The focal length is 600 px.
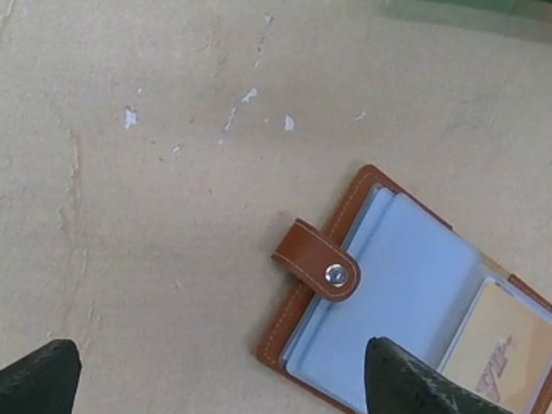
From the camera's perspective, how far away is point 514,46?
12.79 inches

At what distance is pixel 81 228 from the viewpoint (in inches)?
9.41

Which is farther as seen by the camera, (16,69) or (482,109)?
(482,109)

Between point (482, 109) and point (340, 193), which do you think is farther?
point (482, 109)

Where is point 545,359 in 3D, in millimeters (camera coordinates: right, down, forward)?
(139, 79, 306)

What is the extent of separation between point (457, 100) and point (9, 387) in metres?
0.26

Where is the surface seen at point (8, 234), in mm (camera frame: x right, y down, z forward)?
(-105, 11, 229)

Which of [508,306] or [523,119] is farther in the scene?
[523,119]

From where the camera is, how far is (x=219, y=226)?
10.22 inches

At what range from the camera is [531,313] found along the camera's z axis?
0.30 metres

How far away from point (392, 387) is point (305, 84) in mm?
185

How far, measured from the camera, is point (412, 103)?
0.983ft

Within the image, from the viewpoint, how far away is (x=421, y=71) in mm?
303

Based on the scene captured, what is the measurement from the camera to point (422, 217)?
28.2 cm

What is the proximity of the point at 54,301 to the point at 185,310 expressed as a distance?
5.4 centimetres

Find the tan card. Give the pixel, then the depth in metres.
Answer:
(500, 344), 0.297 metres

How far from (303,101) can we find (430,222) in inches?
3.23

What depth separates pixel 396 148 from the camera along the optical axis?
29.5 centimetres

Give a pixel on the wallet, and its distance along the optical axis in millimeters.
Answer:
(405, 286), 276 millimeters
